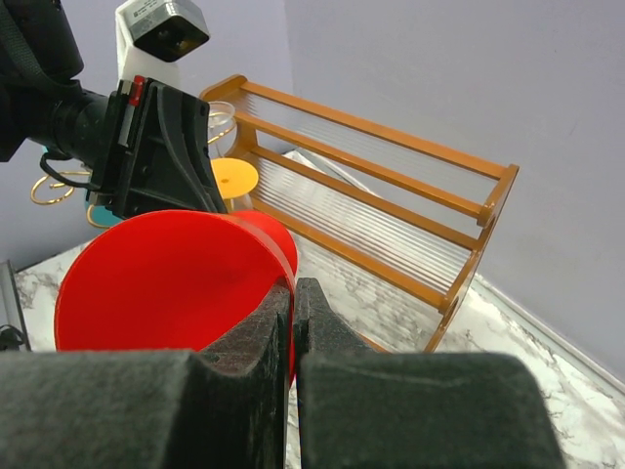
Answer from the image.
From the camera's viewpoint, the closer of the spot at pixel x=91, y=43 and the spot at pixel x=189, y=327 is the spot at pixel x=189, y=327.
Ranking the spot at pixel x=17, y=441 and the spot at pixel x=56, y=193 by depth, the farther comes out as the spot at pixel x=56, y=193.
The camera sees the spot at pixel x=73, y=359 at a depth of 34 mm.
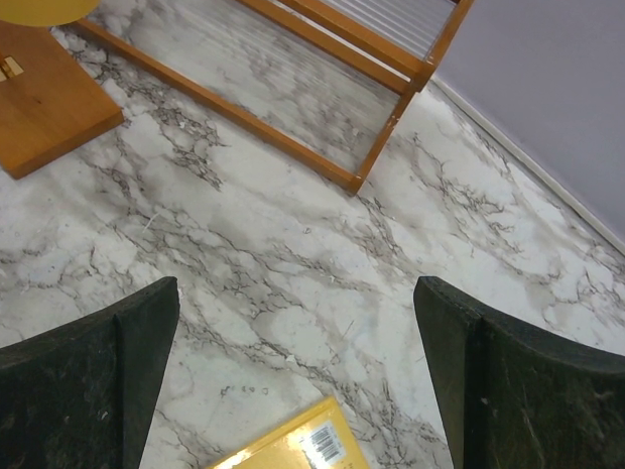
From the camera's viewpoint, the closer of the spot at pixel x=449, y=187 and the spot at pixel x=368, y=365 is the spot at pixel x=368, y=365.
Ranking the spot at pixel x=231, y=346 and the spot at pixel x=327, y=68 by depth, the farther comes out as the spot at pixel x=327, y=68.
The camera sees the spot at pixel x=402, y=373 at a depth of 393 mm.
